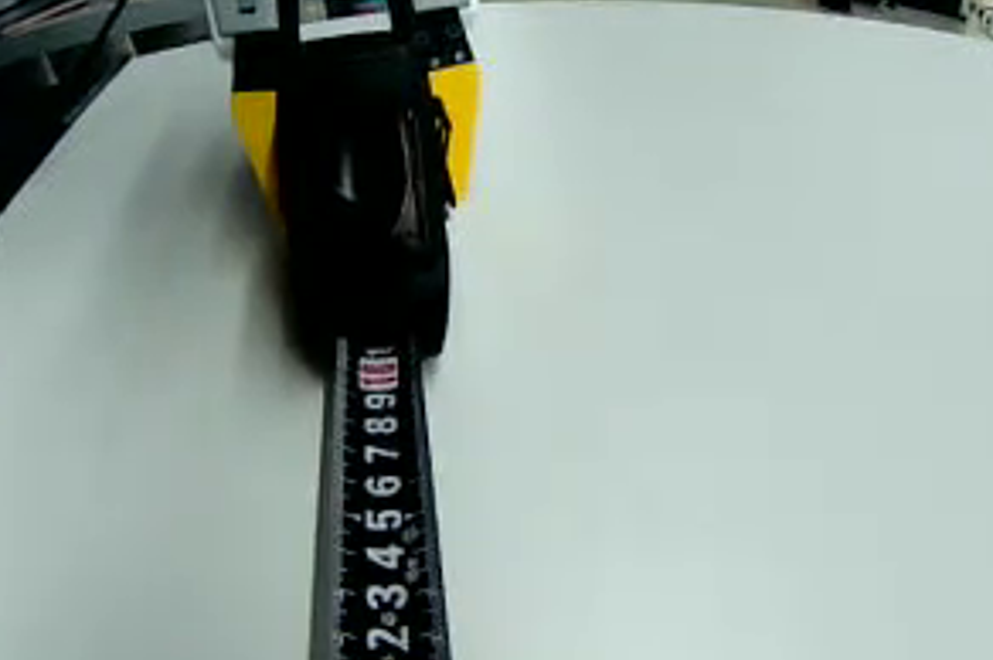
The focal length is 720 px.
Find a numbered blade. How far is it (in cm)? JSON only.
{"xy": [382, 614], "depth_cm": 14.0}
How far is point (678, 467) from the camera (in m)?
0.179
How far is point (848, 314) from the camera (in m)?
0.217
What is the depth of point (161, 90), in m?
0.453
